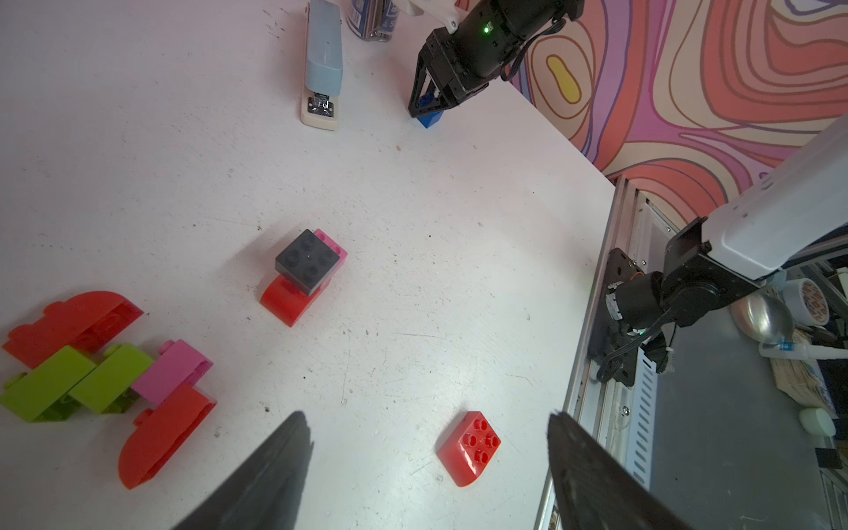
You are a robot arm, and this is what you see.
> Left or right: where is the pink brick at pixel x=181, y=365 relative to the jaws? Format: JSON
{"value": "left"}
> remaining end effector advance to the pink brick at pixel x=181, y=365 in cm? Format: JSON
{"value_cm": 7}
